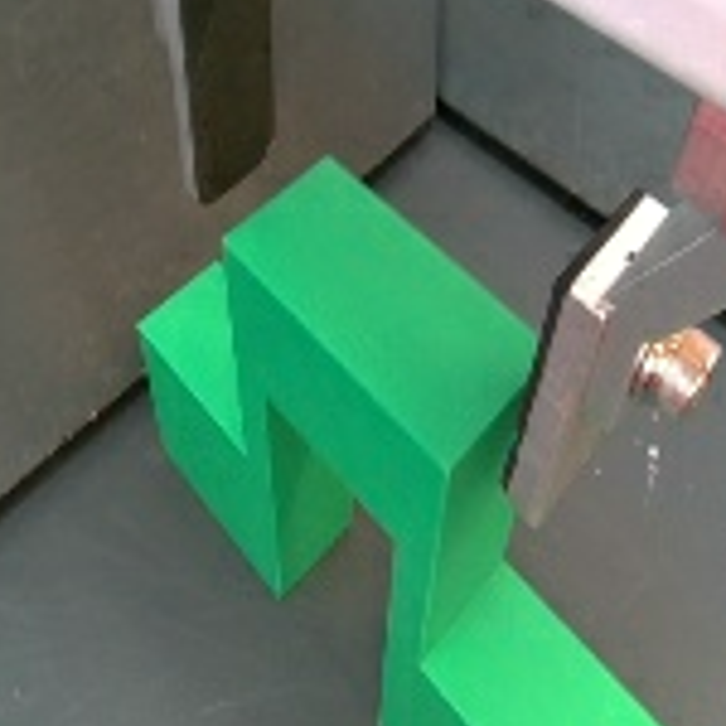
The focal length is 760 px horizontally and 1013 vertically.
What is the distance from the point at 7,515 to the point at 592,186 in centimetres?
23.6

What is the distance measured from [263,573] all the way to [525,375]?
11.4 cm

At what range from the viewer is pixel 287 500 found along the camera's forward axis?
0.200m

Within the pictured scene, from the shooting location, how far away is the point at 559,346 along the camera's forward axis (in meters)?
0.118

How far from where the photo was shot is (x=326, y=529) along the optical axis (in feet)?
0.742

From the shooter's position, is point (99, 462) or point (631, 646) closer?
point (631, 646)

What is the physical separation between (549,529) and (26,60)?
0.199 meters

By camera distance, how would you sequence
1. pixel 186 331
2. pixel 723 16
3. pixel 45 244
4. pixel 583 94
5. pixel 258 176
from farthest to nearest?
pixel 583 94, pixel 258 176, pixel 45 244, pixel 186 331, pixel 723 16

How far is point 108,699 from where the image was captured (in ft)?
0.675

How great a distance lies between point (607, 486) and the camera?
25.1cm

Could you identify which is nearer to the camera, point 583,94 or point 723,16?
point 723,16

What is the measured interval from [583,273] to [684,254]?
0.015 m

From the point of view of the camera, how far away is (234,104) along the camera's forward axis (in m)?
0.166

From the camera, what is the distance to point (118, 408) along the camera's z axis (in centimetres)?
25.9

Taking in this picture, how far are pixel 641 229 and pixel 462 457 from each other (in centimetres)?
3.9

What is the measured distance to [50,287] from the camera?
0.788 ft

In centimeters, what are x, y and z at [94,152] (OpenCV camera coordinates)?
(-8.9, -5.2, 25.0)

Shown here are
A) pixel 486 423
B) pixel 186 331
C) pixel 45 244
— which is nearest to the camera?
pixel 486 423

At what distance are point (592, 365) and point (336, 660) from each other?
0.126 meters

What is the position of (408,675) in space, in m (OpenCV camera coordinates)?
(0.011, 0.055, 0.174)

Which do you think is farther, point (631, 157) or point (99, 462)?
point (631, 157)

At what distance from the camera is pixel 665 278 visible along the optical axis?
10.4cm

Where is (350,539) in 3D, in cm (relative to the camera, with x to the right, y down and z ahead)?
(-0.4, 4.2, 23.6)
